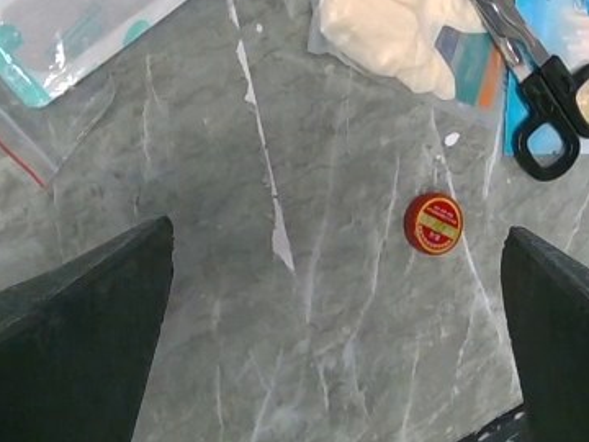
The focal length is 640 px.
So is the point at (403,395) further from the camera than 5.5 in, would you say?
Yes
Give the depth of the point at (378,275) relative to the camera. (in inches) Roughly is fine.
The distance from the camera to the point at (378,275) is 10 in.
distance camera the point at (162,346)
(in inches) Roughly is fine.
As far as I can tell, the point at (162,346) is 9 in from the camera.
